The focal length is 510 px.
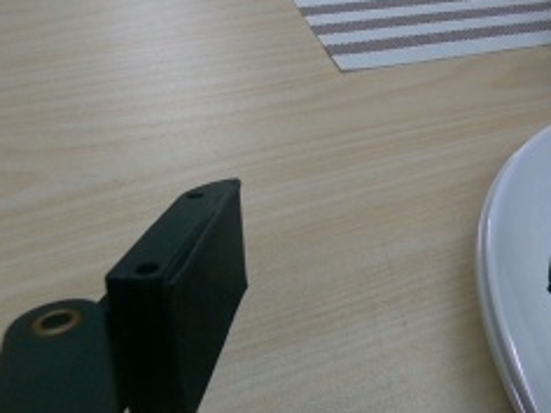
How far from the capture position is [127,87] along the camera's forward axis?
9.26 inches

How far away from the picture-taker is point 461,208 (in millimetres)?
180

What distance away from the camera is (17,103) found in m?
0.228

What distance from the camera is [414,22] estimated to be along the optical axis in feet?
0.915

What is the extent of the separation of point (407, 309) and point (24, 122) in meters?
0.168

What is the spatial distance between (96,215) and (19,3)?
172 millimetres

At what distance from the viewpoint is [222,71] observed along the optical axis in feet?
0.800

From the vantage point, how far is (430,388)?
13.6cm

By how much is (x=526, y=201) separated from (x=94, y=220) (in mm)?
145

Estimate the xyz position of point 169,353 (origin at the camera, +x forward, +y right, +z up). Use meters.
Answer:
(0.073, -0.014, -0.020)

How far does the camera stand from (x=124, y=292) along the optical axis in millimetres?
71

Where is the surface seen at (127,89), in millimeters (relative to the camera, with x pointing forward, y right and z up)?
(234, -64, 52)

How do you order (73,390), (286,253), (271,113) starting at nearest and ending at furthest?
(73,390)
(286,253)
(271,113)

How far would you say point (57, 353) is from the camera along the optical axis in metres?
0.064

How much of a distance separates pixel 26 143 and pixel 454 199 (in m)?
0.165

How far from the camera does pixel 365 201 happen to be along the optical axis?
0.605ft

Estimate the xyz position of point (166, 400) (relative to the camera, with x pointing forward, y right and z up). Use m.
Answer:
(0.076, -0.015, -0.027)

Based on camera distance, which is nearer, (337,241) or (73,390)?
(73,390)

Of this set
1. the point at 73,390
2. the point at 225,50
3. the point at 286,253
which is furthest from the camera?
the point at 225,50

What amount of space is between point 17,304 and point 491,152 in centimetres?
17.6

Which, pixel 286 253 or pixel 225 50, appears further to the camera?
pixel 225 50

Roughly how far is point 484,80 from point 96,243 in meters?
0.188

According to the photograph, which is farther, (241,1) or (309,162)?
(241,1)
